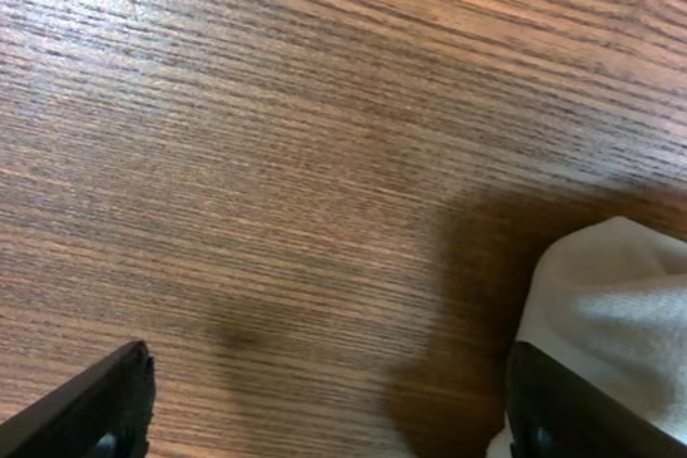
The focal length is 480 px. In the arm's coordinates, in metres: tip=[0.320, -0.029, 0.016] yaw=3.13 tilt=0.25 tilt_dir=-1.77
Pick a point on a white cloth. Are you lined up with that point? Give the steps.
White cloth: pixel (671, 318)
Spot straight below the gripper: (324, 304)
Offset right in the image ≈ 0.075 m
Offset up in the image ≈ 0.006 m (measured in the arm's xy plane; from this camera angle, the point appears below the landing spot)
Image right, in the arm's axes = (cos(yaw), sin(yaw)) = (cos(3.13), sin(3.13)) = (-1.000, 0.012)
Image up, in the arm's axes = (-sin(yaw), cos(yaw)) = (-0.012, -1.000)
Move = offset right × image right + offset up × image up = 0.075 × (-1.000, 0.012) + 0.006 × (-0.012, -1.000) = (-0.075, -0.005) m
Target = tip + move = (0.320, -0.029) + (-0.075, -0.005) = (0.245, -0.034) m
Distance to move = √((-0.075)² + (-0.005)²) = 0.075 m
Lined up (within 0.02 m)? 0.075 ≥ 0.02, so no
